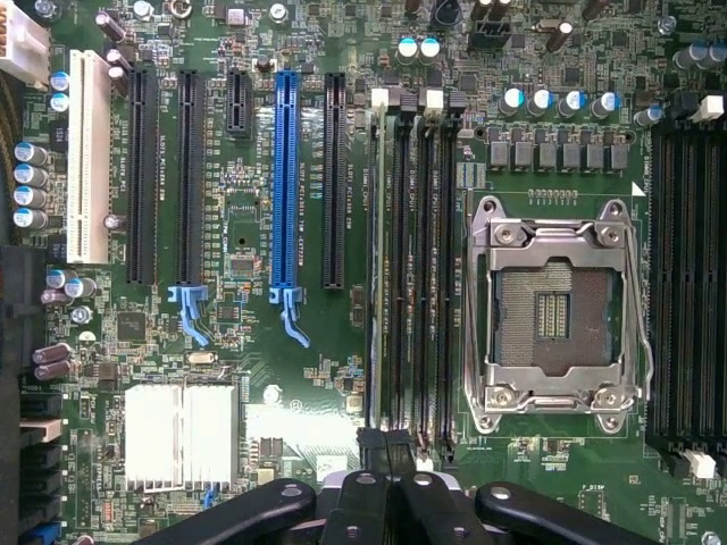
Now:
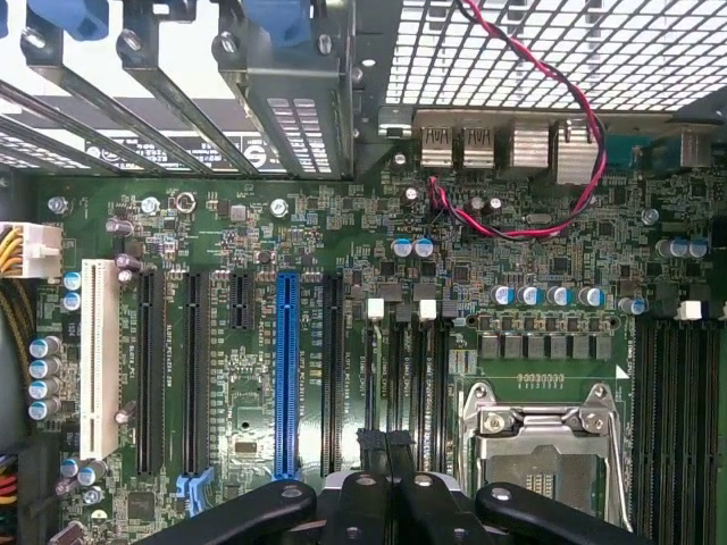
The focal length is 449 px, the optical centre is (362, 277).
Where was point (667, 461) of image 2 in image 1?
[686, 281]
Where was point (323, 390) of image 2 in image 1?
[324, 203]
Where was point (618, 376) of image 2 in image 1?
[634, 193]
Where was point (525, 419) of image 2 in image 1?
[537, 231]
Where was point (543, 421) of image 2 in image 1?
[556, 233]
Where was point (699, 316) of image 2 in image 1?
[721, 111]
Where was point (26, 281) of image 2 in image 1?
[11, 78]
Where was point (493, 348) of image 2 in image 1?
[503, 153]
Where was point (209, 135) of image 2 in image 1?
out of view
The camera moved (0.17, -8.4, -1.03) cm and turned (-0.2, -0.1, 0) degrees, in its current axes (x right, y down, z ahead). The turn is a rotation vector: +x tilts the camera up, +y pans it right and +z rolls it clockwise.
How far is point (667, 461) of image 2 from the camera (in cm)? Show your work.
Match in image 1: (686, 281)
Lens distortion: small
Corrected for the turn = (686, 281) rotated by (0.2, 0.1, 0) degrees = (687, 279)
Shift in y = 279 - 461 = -182 px
Pixels from centre = 279 - 277 = 2 px
Depth = (focal length * move down - pixels from centre * move ahead) / shift = (449 * (-8.4) - 2 * (-1.03)) / (-182) = (-3771.6 - (-2.06)) / (-182) = -3769.54 / (-182) = 20.7 cm
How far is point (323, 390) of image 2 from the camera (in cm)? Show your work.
Match in image 1: (324, 203)
Lens distortion: small
Corrected for the turn = (324, 203) rotated by (0.2, 0.1, 0) degrees = (325, 201)
Shift in y = 201 - 390 = -189 px
Pixels from centre = 201 - 277 = -76 px
Depth = (focal length * move down - pixels from centre * move ahead) / shift = (449 * (-8.4) - (-76) * (-1.03)) / (-189) = (-3771.6 - 78.28) / (-189) = -3849.88 / (-189) = 20.4 cm
